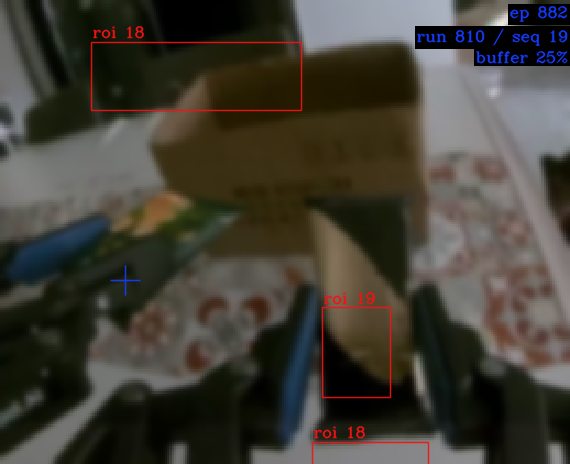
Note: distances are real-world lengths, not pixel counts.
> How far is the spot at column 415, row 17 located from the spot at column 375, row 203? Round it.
About 140 centimeters
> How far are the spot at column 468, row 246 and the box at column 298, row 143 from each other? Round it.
About 19 centimeters
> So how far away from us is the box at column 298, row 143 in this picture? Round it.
About 28 centimeters
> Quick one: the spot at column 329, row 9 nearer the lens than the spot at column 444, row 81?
No
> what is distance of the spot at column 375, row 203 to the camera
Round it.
About 13 centimeters
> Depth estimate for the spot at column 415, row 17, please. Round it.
About 120 centimeters
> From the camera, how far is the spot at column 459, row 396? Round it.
About 7 centimeters
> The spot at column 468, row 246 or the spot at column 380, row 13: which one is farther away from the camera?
The spot at column 380, row 13
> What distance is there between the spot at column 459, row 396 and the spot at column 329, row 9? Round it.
About 146 centimeters
